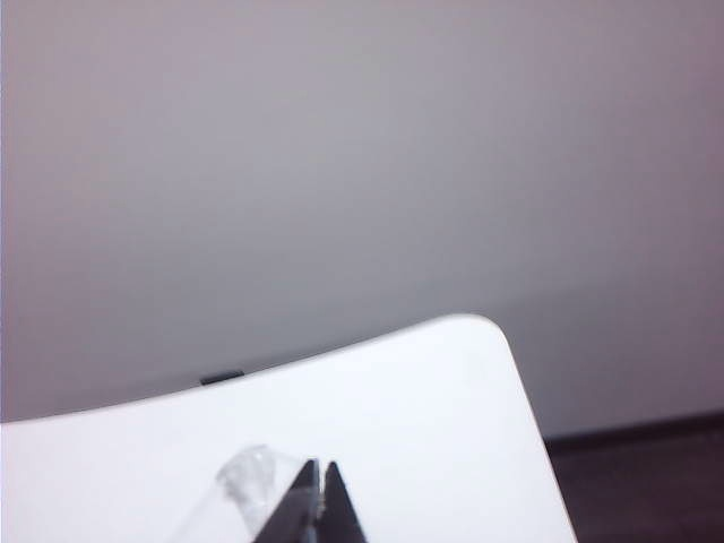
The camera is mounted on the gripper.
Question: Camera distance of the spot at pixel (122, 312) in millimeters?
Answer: Close to 913 mm.

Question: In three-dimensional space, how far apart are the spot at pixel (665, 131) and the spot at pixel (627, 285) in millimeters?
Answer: Best guess: 268 mm.

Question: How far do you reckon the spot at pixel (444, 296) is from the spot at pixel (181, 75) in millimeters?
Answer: The distance is about 534 mm.

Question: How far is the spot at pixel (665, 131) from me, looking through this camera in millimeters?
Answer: Roughly 739 mm from the viewpoint.

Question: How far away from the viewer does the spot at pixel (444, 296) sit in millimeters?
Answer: Roughly 899 mm from the viewpoint.

